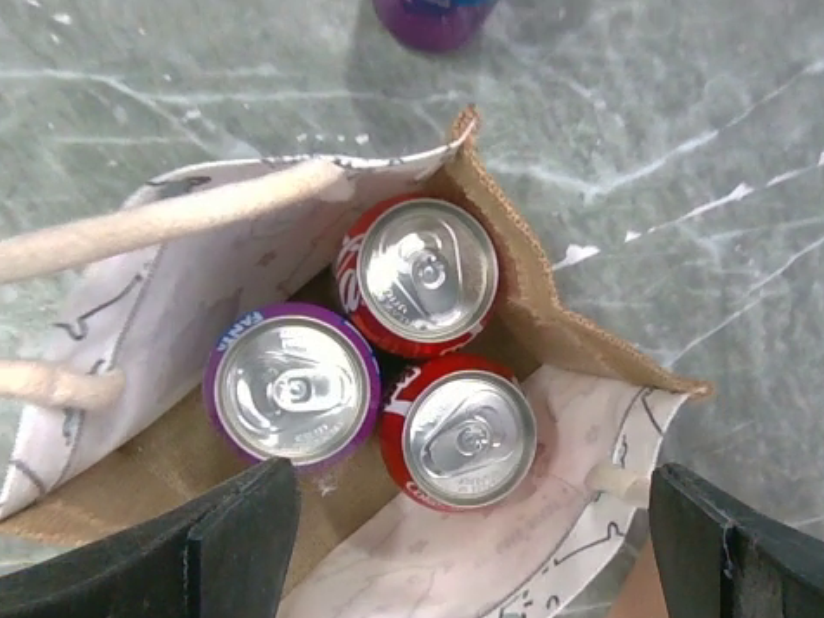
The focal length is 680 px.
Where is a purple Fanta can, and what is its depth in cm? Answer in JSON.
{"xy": [435, 14], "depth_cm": 31.9}
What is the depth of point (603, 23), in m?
0.397
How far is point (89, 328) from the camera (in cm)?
19.9
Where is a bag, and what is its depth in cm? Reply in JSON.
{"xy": [392, 549], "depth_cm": 33.1}
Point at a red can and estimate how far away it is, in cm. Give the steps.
Position in the image: (414, 269)
Edges: (343, 247), (492, 306)
Size in pixels = √((492 − 343)² + (306 − 247)²) = 160 px
Physical size ≈ 6.1 cm
Depth = focal length × physical size ÷ size in pixels = 680 × 6.1 ÷ 160 = 25.9 cm
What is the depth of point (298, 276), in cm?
33.3
